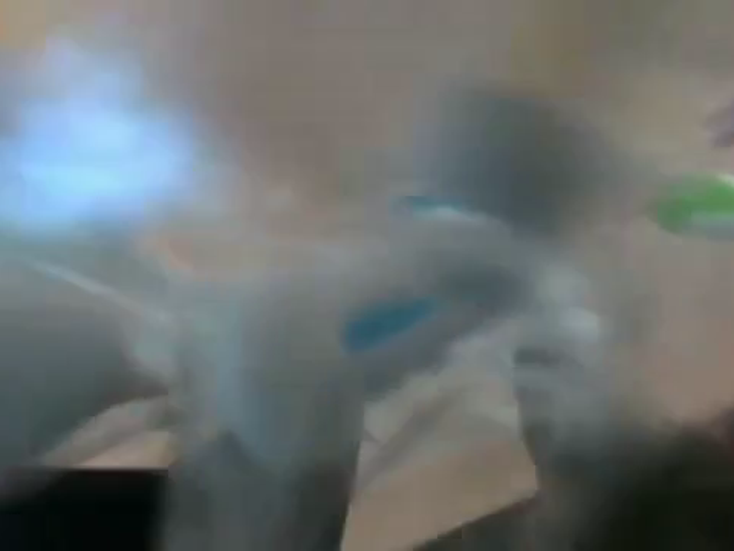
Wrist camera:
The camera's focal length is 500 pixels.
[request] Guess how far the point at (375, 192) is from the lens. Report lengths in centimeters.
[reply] 18.4 centimeters
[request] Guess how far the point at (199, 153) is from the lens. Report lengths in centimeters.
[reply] 17.3 centimeters
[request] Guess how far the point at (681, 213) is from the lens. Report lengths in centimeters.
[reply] 19.7 centimeters
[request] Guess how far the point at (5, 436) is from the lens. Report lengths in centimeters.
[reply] 21.5 centimeters
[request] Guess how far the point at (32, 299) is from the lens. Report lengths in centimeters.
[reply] 19.0 centimeters
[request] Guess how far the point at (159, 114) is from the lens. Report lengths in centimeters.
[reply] 16.6 centimeters
